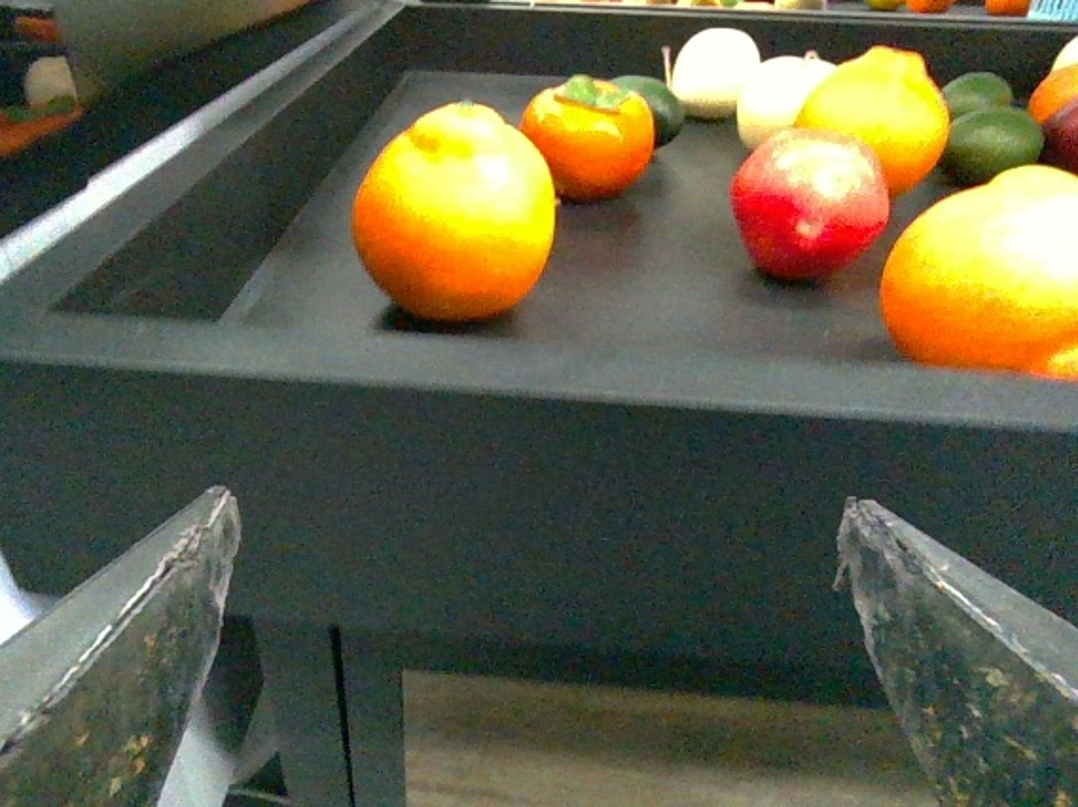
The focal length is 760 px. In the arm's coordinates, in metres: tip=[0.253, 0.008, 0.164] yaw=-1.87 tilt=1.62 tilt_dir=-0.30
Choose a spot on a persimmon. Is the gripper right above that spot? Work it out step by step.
Persimmon: at (592, 135)
Where the gripper would land: (523, 676)
Offset right in the image: about 0.066 m
Offset up in the image: about 0.383 m
Image right, in the arm's axes = (cos(yaw), sin(yaw)) = (cos(-1.87), sin(-1.87)) = (-0.295, -0.956)
Image up, in the arm's axes = (-sin(yaw), cos(yaw)) = (0.956, -0.295)
Move = offset right * image right + offset up * image up = 0.066 * (-0.295, -0.956) + 0.383 * (0.956, -0.295) = (0.347, -0.176) m
New position = tip + move = (0.253, 0.008) + (0.347, -0.176) = (0.600, -0.168) m
Length of the move = sqrt(0.347^2 + (-0.176)^2) = 0.389 m
Lined up (within 0.02 m)? 0.389 >= 0.02, so no
